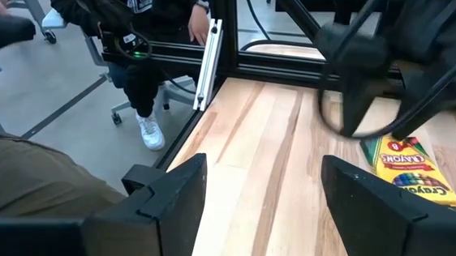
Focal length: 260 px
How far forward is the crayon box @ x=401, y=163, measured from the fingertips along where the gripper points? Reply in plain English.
Projected onto the approach axis, the distance from the fingertips to the crayon box @ x=401, y=163 comes to 0.178 m.

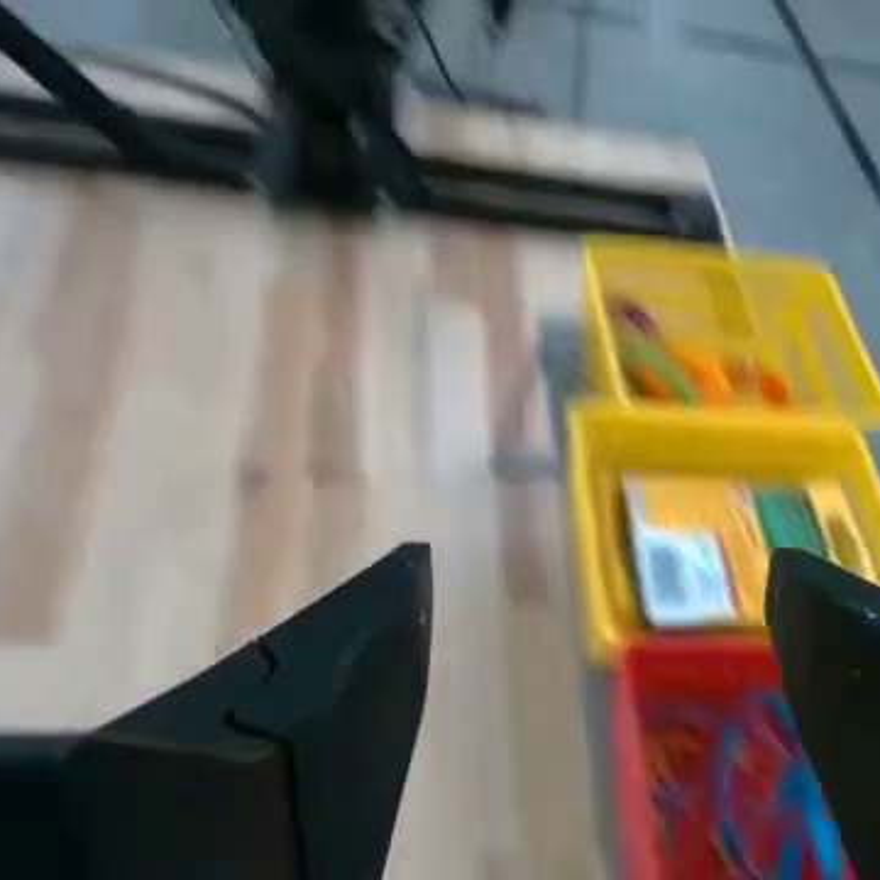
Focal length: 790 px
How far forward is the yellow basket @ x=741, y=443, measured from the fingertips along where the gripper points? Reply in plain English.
Projected onto the approach axis, the distance from the fingertips to the yellow basket @ x=741, y=443 comes to 0.254 m.

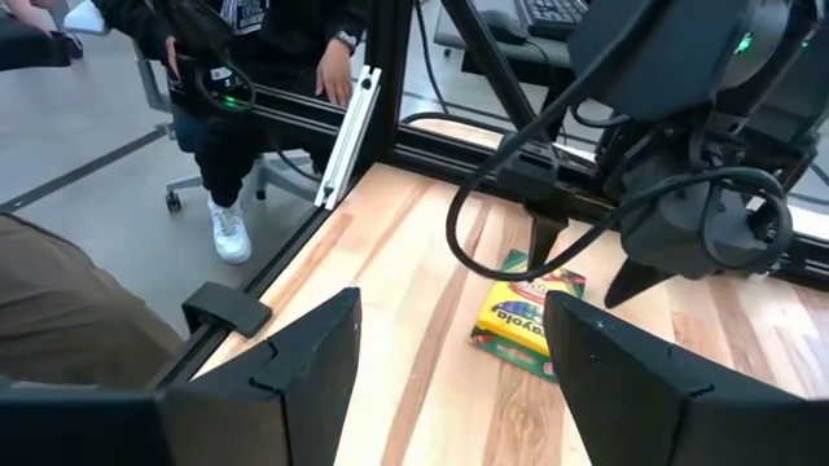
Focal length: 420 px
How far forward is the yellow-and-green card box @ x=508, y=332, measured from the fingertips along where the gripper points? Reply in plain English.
Projected onto the approach axis, the distance from the fingertips to the yellow-and-green card box @ x=508, y=332 comes to 0.174 m.

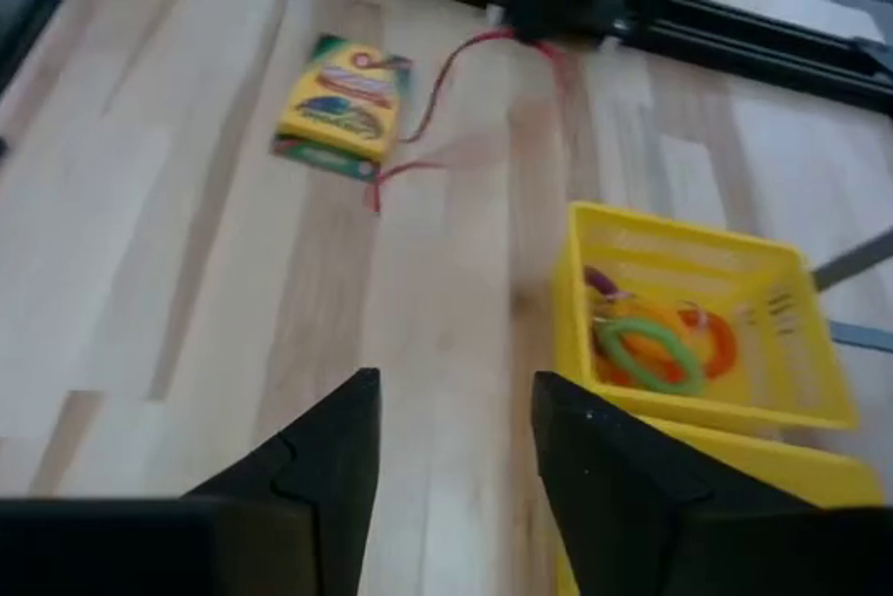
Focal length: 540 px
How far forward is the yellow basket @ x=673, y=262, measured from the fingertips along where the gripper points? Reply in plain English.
Projected onto the approach axis, the distance from the fingertips to the yellow basket @ x=673, y=262 comes to 0.223 m.

